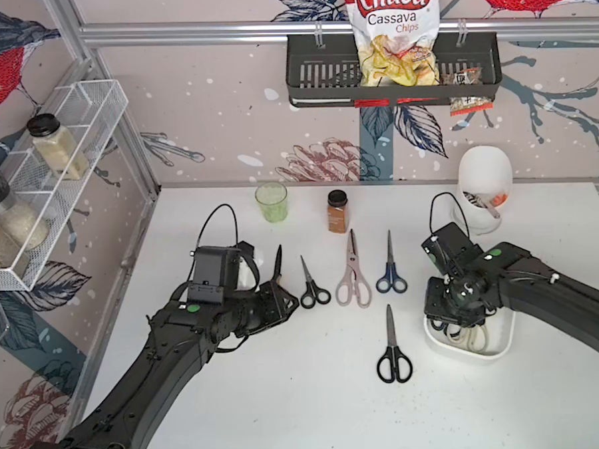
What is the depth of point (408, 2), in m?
0.831
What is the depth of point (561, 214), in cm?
118.1
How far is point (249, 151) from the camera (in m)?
1.216
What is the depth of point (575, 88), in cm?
110.8
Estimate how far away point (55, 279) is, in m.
0.906
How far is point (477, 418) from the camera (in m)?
0.870
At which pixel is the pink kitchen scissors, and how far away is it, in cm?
(355, 285), 103.8 cm
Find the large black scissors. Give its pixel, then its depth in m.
(394, 366), 0.915 m
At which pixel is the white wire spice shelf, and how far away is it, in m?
(8, 248), 0.648 m
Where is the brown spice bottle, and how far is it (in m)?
(337, 221), 1.100 m
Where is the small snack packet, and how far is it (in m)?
(459, 104), 0.914 m
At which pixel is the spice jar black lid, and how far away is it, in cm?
(50, 138), 74.0 cm
